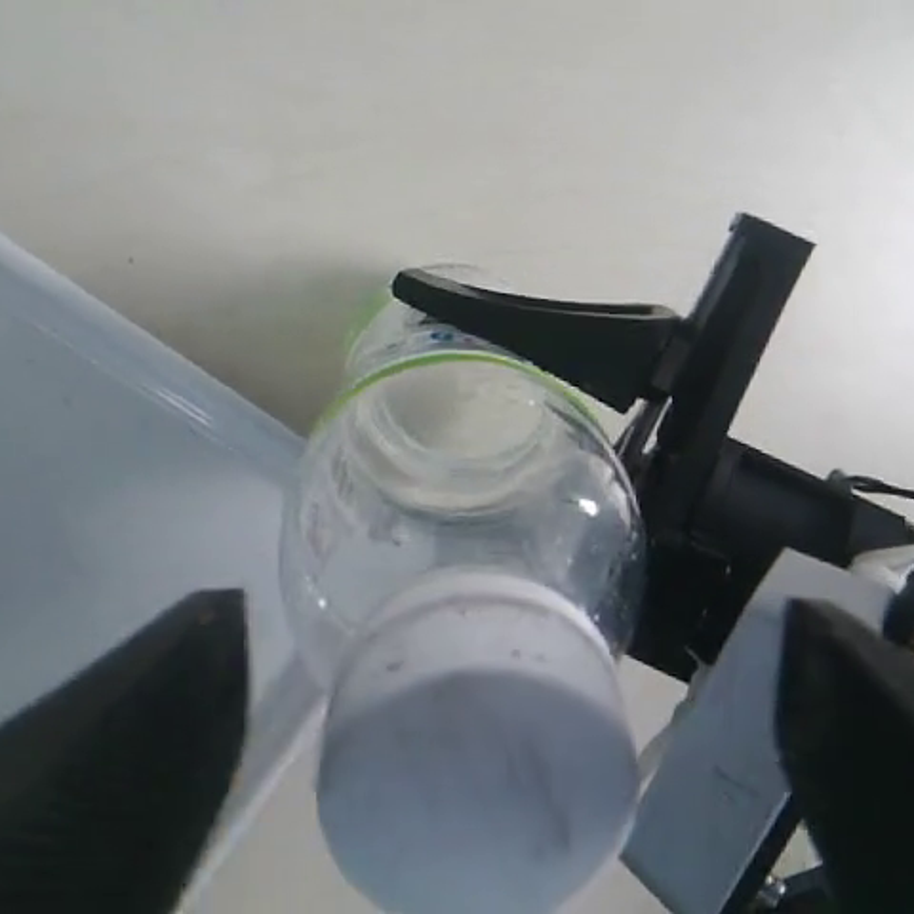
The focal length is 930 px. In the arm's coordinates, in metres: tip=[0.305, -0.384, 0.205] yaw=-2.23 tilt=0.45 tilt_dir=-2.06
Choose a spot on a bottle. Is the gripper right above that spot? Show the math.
Bottle: at (486, 732)
Where the gripper would land: (527, 664)
Gap right in the picture ~ -0.012 m
Gap up in the picture ~ 0.002 m
Picture right, in the arm's axes = (cos(yaw), sin(yaw)) = (cos(-2.23), sin(-2.23)) = (-0.612, -0.790)
Picture up, in the arm's axes = (-sin(yaw), cos(yaw)) = (0.790, -0.612)
Move = gap right * picture right + gap up * picture up = -0.012 * (-0.612, -0.790) + 0.002 * (0.790, -0.612) = (0.009, 0.008) m
Target = tip + move = (0.305, -0.384) + (0.009, 0.008) = (0.314, -0.376) m
Distance to move = sqrt(0.009**2 + 0.008**2) = 0.012 m
Lined up (within 0.02 m)? 0.012 < 0.02, so yes
